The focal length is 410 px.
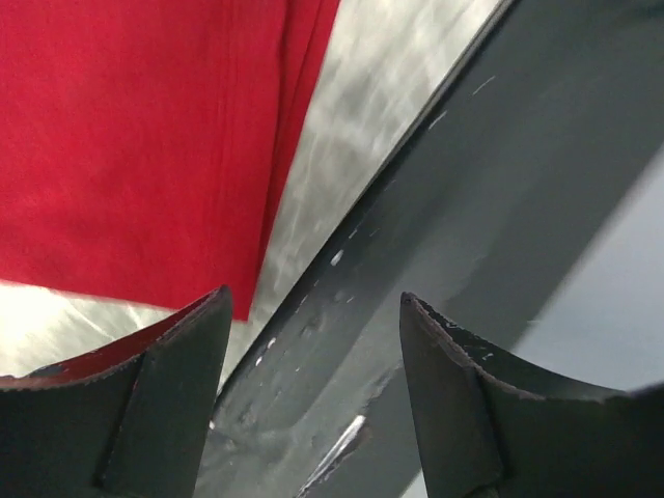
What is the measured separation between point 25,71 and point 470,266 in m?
0.210

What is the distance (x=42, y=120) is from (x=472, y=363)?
174 mm

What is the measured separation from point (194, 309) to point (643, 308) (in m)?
0.263

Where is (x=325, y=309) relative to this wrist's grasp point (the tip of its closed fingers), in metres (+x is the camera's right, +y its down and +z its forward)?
(0.003, 0.011, 0.051)

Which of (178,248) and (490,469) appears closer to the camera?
(490,469)

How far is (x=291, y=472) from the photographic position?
0.215m

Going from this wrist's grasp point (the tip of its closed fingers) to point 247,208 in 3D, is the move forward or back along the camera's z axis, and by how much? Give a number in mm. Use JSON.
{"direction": "forward", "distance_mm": 29}

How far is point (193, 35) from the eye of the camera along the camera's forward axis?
0.157 metres

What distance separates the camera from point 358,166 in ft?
0.620

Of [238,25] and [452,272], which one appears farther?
[452,272]

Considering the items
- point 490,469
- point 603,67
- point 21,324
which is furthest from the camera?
point 603,67

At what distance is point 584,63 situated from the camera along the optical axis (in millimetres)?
198

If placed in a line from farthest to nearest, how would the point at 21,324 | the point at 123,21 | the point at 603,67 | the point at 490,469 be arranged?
the point at 603,67 → the point at 21,324 → the point at 123,21 → the point at 490,469

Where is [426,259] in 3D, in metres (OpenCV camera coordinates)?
(0.049, 0.004, 0.205)

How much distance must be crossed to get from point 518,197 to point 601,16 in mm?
94

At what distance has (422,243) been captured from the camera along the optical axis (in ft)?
0.664

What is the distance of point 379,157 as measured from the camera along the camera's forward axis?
0.190 metres

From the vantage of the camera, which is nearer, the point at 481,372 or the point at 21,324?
the point at 481,372

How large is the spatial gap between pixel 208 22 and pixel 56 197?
92 millimetres

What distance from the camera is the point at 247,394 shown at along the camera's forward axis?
0.659ft

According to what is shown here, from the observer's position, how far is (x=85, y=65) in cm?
15.4

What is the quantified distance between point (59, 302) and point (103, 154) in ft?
0.225

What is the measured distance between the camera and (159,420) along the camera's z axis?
88 millimetres

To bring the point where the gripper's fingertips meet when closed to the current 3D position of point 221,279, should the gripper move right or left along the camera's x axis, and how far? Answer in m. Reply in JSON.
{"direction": "left", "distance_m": 0.043}

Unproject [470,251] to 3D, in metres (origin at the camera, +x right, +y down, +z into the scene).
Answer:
(0.072, 0.000, 0.209)

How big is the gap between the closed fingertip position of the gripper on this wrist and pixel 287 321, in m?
0.053

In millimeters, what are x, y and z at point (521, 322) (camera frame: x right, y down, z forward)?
(106, 39, 225)
